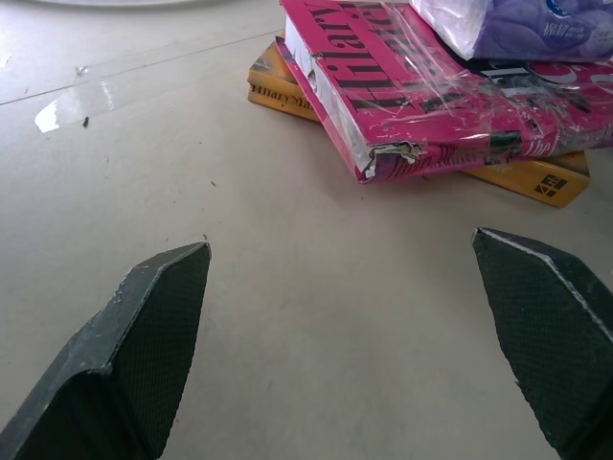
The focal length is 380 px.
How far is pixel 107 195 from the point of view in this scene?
0.178 metres

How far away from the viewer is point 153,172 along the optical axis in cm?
19.3

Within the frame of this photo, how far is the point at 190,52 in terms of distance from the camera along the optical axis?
282 mm

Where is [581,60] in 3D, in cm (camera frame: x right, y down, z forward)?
(18.4, -11.5, 25.0)

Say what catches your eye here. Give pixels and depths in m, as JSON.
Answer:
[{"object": "yellow-orange book", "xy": [522, 175], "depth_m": 0.228}]

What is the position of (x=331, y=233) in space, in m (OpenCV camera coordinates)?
(0.012, 0.001, 0.185)

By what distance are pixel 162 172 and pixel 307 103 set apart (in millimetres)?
104

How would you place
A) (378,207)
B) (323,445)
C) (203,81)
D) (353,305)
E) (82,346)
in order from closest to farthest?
1. (82,346)
2. (323,445)
3. (353,305)
4. (378,207)
5. (203,81)

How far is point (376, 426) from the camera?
0.132 meters

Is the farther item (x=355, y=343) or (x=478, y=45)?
(x=478, y=45)

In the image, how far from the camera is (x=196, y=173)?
7.76 inches

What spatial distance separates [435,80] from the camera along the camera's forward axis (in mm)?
216

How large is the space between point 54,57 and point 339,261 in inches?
9.33

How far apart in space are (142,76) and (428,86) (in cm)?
18.5

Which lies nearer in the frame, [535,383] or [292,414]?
[535,383]

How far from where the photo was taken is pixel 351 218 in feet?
0.638

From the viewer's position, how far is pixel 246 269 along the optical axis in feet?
0.536

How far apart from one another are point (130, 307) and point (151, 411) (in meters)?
0.019
